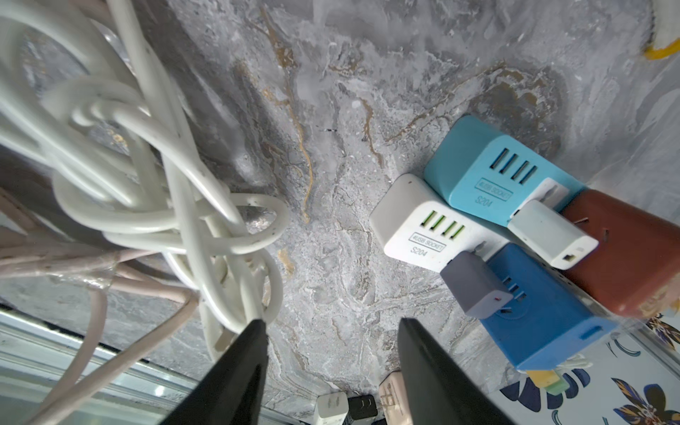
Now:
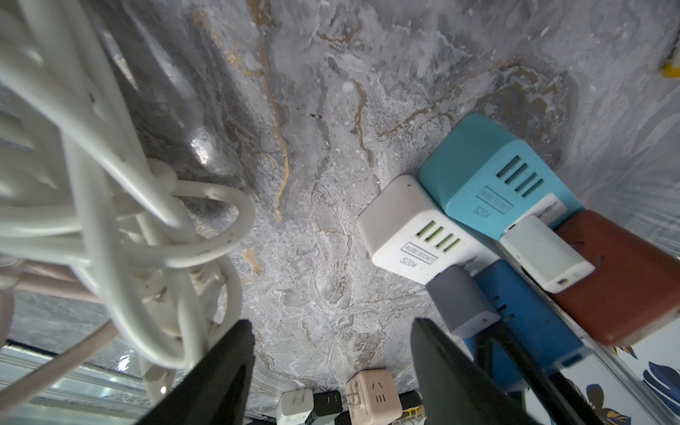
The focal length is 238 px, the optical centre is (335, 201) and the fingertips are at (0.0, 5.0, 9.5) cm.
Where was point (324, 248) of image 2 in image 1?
[347, 245]
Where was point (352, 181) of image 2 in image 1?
[367, 183]
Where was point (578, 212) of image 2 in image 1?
[581, 192]
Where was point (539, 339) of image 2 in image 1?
[551, 313]
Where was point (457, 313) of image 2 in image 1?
[469, 296]
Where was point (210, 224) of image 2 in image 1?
[251, 229]
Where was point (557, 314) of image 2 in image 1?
[567, 288]
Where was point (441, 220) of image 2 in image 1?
[442, 210]
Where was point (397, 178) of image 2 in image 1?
[400, 177]
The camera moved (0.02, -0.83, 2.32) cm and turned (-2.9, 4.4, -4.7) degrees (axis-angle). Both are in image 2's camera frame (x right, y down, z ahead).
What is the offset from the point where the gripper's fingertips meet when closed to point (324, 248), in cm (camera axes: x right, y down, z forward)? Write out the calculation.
Same point in image 1: (347, 245)
Lens distortion: small
Without the rotation = (347, 245) rotated by (2.9, -4.4, 4.7) degrees = (326, 233)
Disparity in y = 233 - 248 = -15 px
Pixels from centre = 233 - 201 = 32 px
Depth = (focal length × move down - pixels from centre × move ahead) / disparity = (238 × (-0.83) - 32 × 2.32) / (-15) = (-197.54 - 74.24) / (-15) = -271.78 / (-15) = 18.1 cm
Right of the camera ≈ -0.8 cm
Down from the camera ≈ 3.3 cm
From the fingertips = (right, down, depth) - fingertips = (-0.8, 3.3, 18.1) - (0.0, 5.0, 9.5) = (-0.8, -1.7, 8.6) cm
Between the fingers? no
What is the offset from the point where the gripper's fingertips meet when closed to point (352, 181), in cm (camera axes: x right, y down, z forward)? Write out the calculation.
Same point in image 1: (367, 183)
Lens distortion: small
Without the rotation = (367, 183) rotated by (2.9, -4.4, 4.7) degrees = (351, 173)
Disparity in y = 173 - 181 = -8 px, too small to triangulate
Depth by eye ≈ 14.4 cm
Right of the camera = (x - centre x) × depth / focal length = (352 - 335) × 14.4 / 238 = 1.0 cm
Down from the camera = (y - centre y) × depth / focal length = (181 - 201) × 14.4 / 238 = -1.2 cm
From the fingertips = (right, down, depth) - fingertips = (1.0, -1.2, 14.4) - (0.0, 5.0, 9.5) = (1.0, -6.2, 4.9) cm
Between the fingers? no
